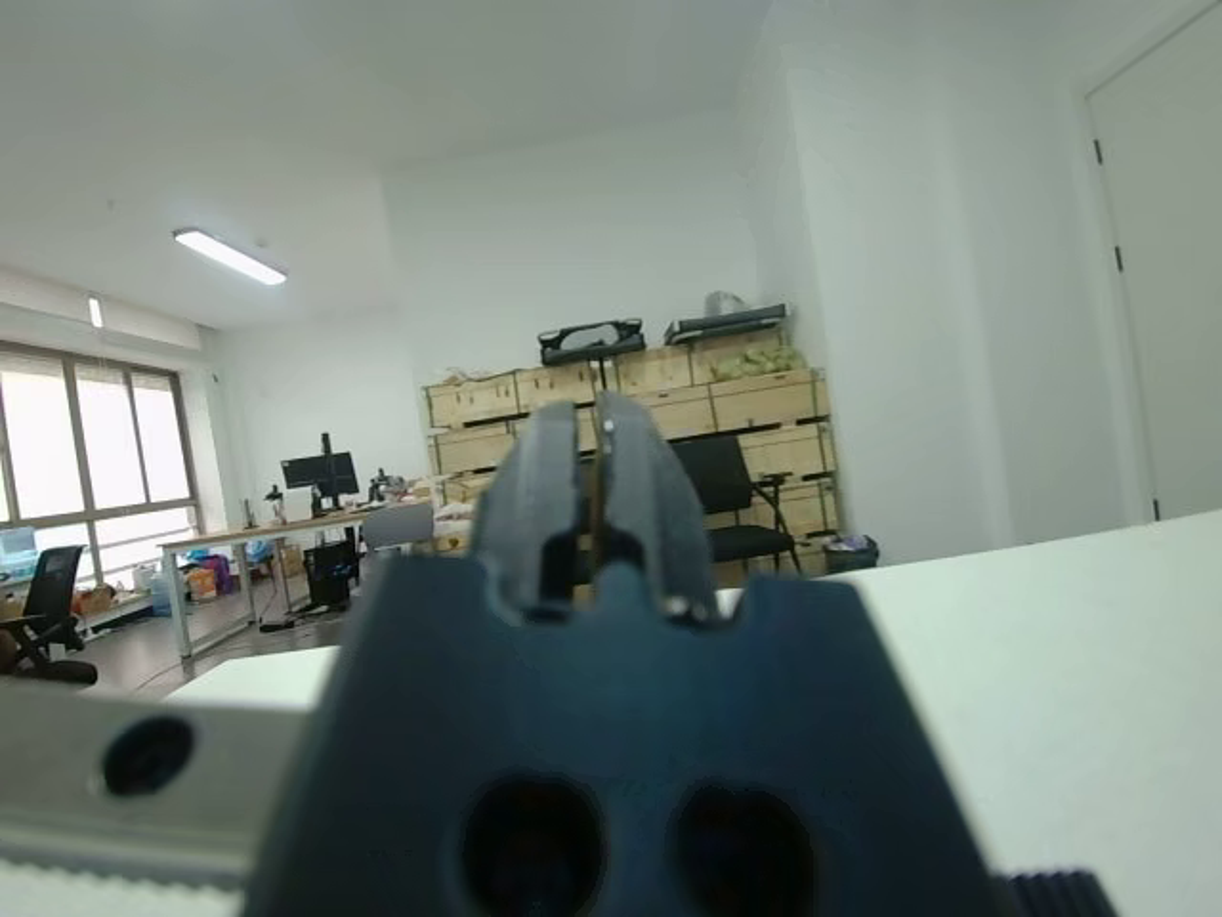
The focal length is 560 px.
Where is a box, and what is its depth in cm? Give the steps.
Pixel: (783, 396)
Opposite edges: (761, 377), (768, 425)
Apparent span = √((768 − 761)² + (425 − 377)²) = 49 px
Physical span ≈ 28.8 cm
Distance = focal length × physical span / apparent span = 560 × 28.8 / 49 = 329.1 cm
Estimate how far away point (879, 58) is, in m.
2.868
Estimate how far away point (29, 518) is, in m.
4.260
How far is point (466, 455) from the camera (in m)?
3.682
